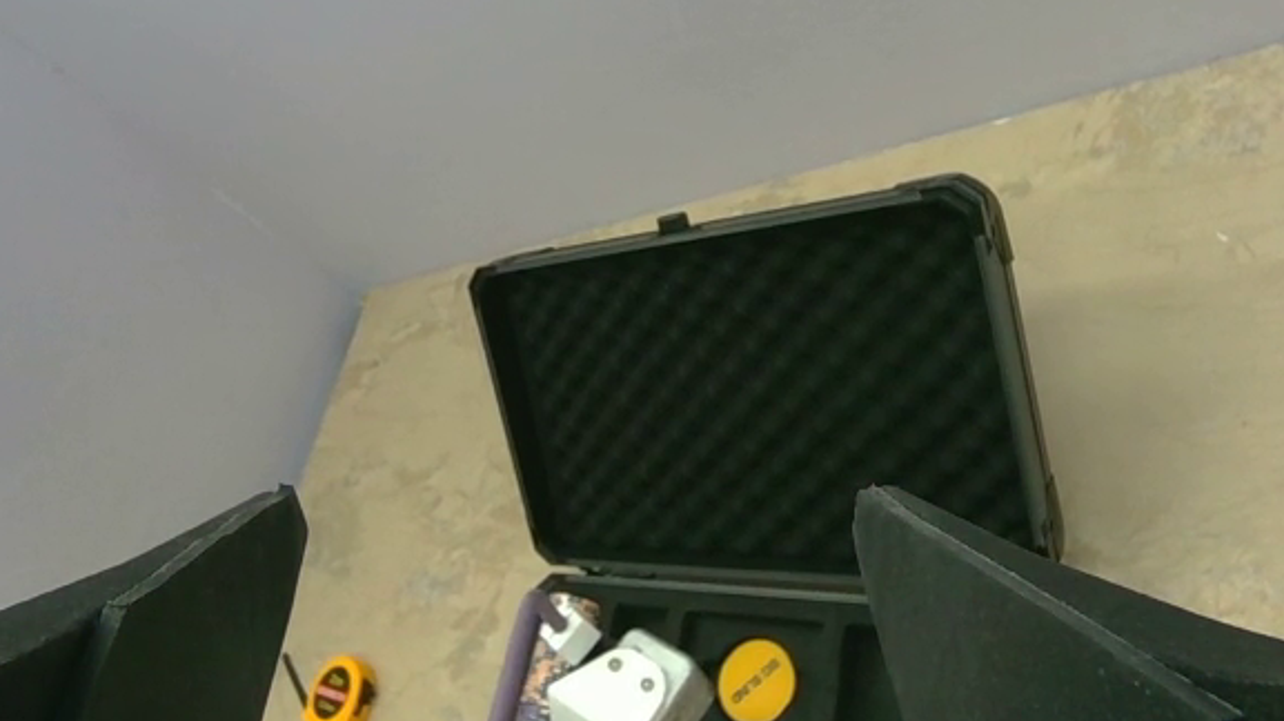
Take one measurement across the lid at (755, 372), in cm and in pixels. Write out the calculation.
True size ~ 21.5 cm
Opposite edges: (731, 221), (788, 577)
Apparent size = sqrt((788 - 731)**2 + (577 - 221)**2) = 361 px
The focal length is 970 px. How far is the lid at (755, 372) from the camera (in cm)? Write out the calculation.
Depth = focal length * true size / apparent size = 970 * 21.5 / 361 = 57.8 cm
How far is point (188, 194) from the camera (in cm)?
97.8
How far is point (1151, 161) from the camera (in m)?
0.632
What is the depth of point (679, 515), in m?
0.612
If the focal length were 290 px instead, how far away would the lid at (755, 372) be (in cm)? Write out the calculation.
Depth = focal length * true size / apparent size = 290 * 21.5 / 361 = 17.3 cm
